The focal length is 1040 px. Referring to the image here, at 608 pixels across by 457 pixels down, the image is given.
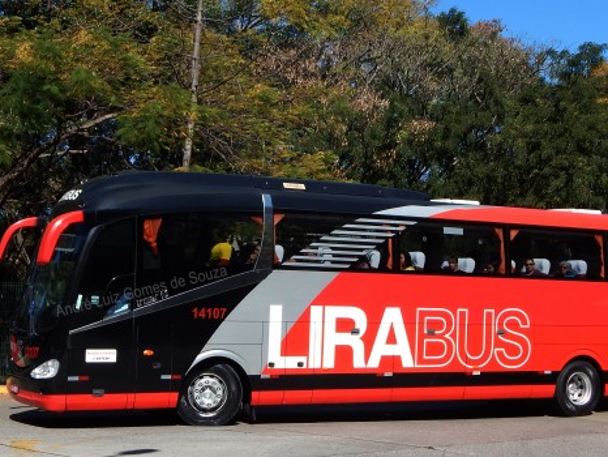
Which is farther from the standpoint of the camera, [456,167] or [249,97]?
[456,167]

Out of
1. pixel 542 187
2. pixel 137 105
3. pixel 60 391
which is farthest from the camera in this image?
pixel 542 187

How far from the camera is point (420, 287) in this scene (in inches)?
655

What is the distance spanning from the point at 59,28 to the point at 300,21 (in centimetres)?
754

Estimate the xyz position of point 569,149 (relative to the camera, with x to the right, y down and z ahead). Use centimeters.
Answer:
(793, -236, 3077)

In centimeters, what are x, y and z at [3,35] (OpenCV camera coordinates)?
(-629, -403, 2201)

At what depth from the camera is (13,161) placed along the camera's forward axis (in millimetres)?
21748

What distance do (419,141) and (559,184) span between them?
4553mm

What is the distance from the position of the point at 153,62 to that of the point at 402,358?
12.3m

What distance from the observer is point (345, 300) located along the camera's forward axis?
16.1 m

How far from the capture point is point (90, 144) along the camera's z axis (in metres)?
28.4

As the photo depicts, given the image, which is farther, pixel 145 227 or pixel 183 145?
pixel 183 145

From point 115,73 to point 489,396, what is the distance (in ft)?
35.7

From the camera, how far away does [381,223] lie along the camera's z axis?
16.3m

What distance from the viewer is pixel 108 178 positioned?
15120 mm

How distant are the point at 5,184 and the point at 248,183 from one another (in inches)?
391

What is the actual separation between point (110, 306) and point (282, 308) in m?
2.59

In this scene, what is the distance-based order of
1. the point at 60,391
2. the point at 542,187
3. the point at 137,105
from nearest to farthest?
the point at 60,391, the point at 137,105, the point at 542,187

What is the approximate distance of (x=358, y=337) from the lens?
16.1 m

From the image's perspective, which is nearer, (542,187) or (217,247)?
(217,247)

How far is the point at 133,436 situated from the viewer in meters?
13.9

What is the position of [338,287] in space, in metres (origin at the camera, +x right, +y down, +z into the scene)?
(0.53, 0.91, 16.01)

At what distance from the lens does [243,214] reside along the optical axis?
50.7ft
